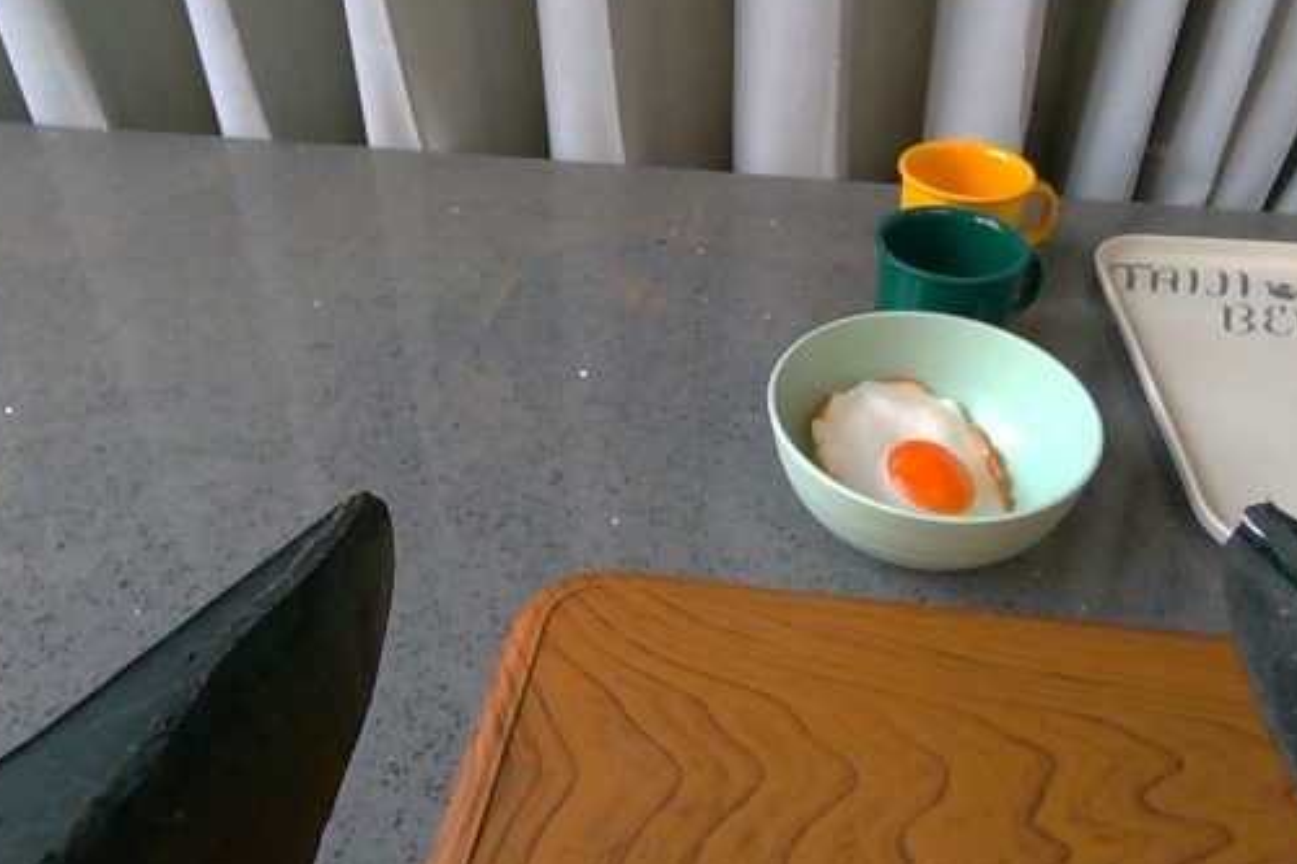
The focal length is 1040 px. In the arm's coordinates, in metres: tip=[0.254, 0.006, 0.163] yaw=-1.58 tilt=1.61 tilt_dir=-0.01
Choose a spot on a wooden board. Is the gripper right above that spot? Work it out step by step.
Wooden board: pixel (699, 751)
Going straight down, the gripper lands: below the picture
Gap right in the picture ≈ -0.006 m
Gap up in the picture ≈ 0.140 m
Picture right, in the arm's axes = (cos(yaw), sin(yaw)) = (cos(-1.58), sin(-1.58)) = (-0.009, -1.000)
Picture up, in the arm's axes = (-sin(yaw), cos(yaw)) = (1.000, -0.009)
Move = gap right · picture right + gap up · picture up = -0.006 · (-0.009, -1.000) + 0.140 · (1.000, -0.009) = (0.140, 0.005) m
New position = tip + move = (0.254, 0.006) + (0.140, 0.005) = (0.394, 0.011) m
Length of the move = √(0.140² + 0.005²) = 0.140 m
Lined up (within 0.02 m)? 0.140 ≥ 0.02, so no
